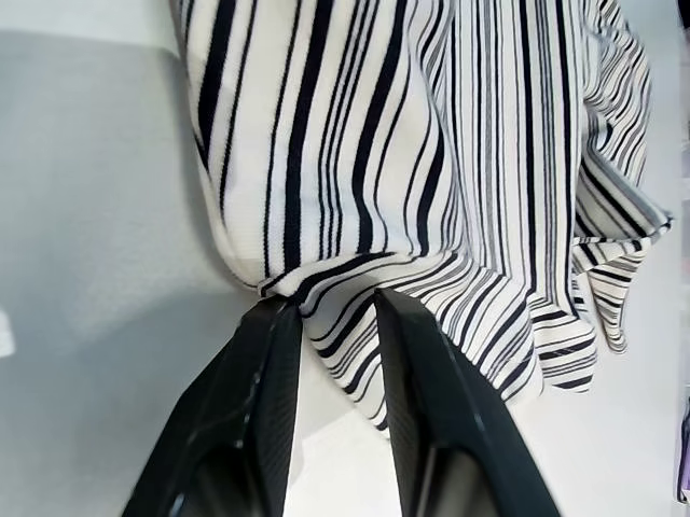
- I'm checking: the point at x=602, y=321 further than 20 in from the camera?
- nope
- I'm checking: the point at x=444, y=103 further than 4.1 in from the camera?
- yep
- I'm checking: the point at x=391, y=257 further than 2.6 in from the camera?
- yep
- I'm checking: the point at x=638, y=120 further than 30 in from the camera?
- nope
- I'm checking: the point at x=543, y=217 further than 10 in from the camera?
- nope
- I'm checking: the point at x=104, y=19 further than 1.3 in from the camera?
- yep
